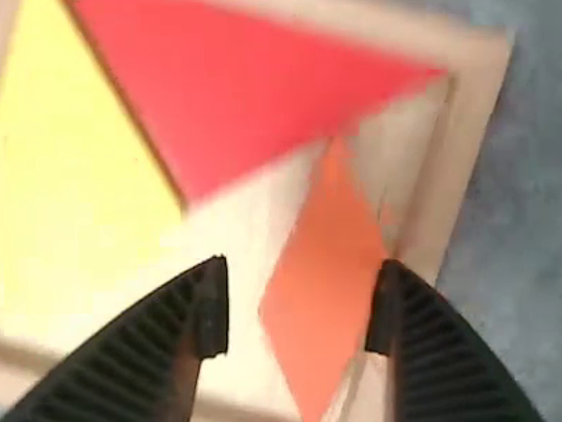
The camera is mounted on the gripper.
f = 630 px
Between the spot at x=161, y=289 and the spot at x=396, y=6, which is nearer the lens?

the spot at x=161, y=289

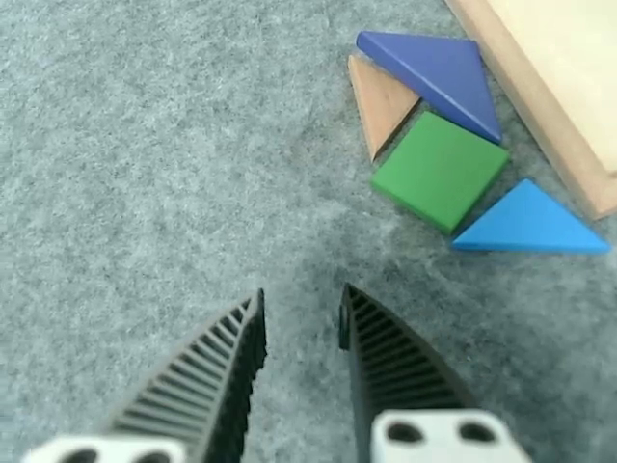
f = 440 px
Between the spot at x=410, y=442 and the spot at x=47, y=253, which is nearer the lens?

the spot at x=410, y=442

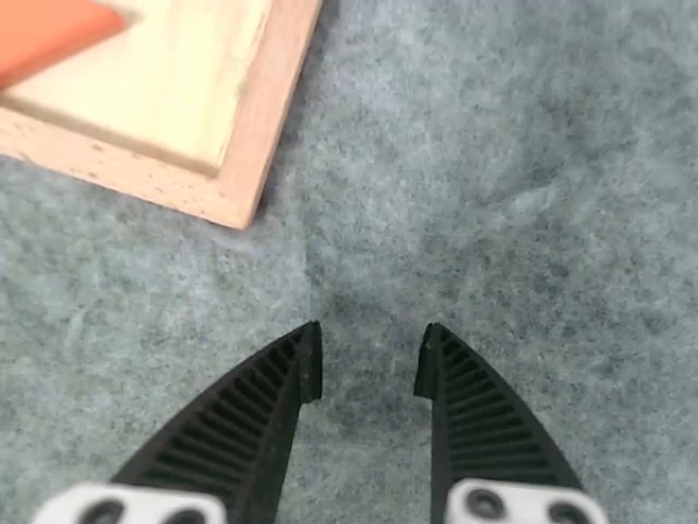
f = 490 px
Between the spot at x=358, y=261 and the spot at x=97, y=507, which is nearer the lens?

the spot at x=97, y=507

